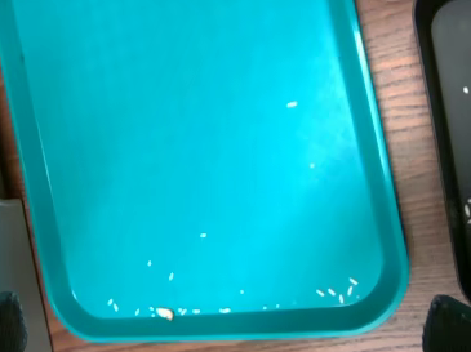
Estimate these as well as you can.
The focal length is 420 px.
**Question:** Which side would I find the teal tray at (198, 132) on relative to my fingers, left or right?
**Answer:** left

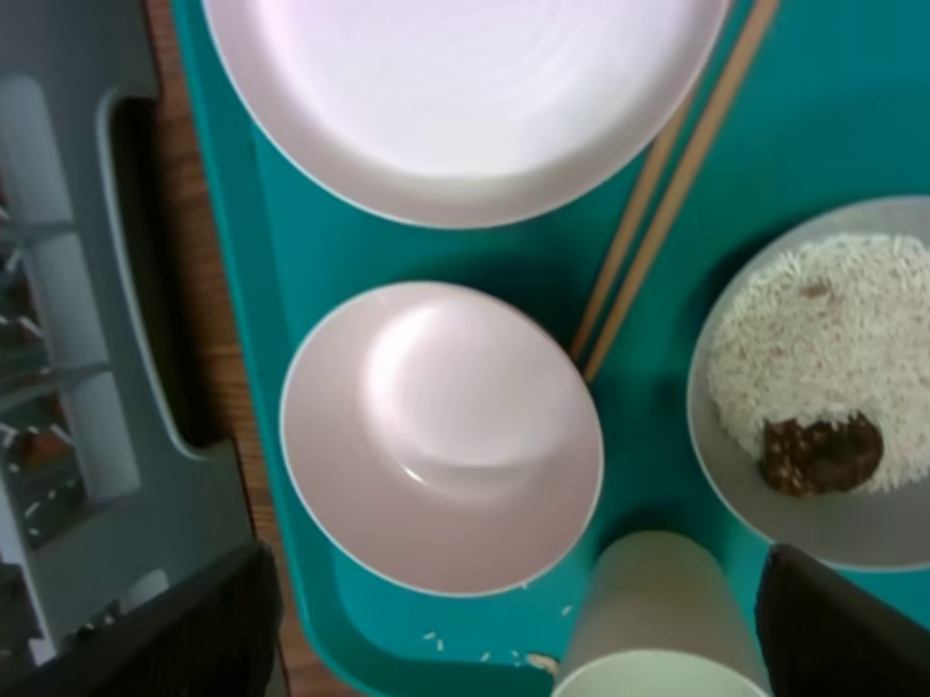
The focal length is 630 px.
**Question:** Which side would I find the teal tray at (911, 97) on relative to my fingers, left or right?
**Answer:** right

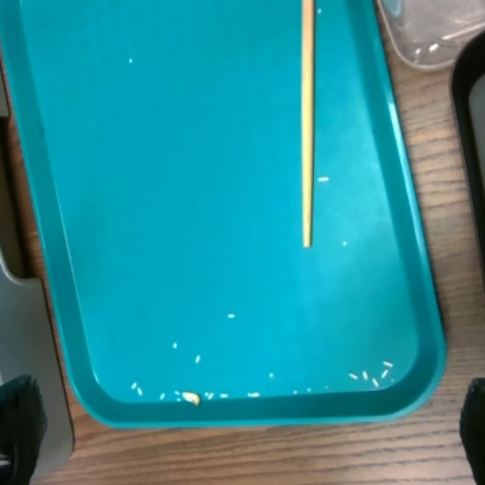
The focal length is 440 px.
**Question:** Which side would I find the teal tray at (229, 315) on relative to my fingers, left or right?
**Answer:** left

